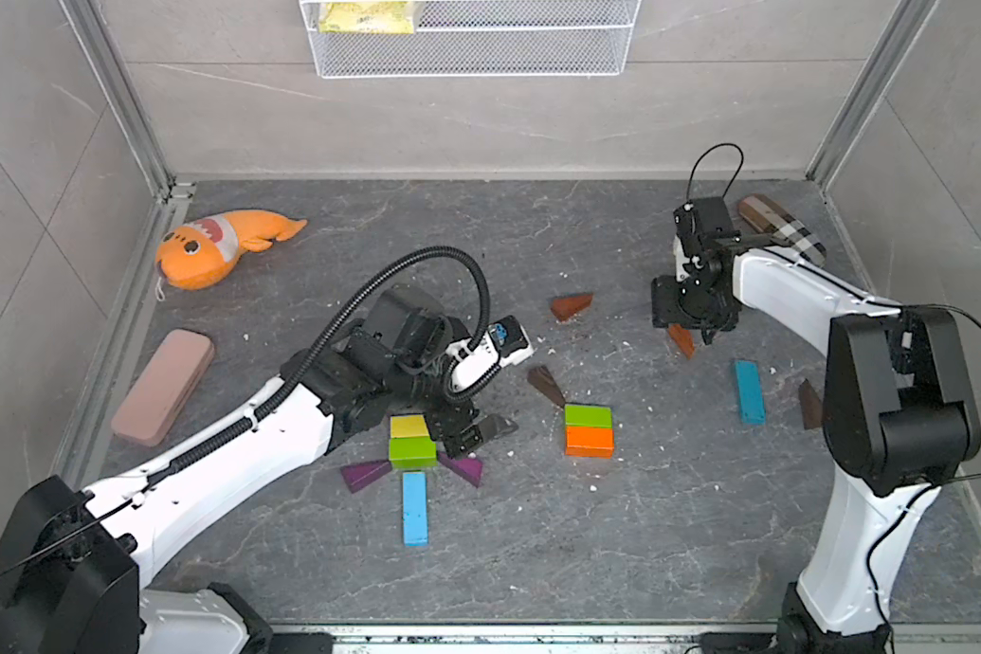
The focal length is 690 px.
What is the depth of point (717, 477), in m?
0.894
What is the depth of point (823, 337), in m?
0.590
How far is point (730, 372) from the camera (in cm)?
98.8
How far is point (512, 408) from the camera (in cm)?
95.1
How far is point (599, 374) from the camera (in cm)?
98.5
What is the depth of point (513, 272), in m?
1.104
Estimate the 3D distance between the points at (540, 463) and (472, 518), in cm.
11.5
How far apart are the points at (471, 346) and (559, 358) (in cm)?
35.5
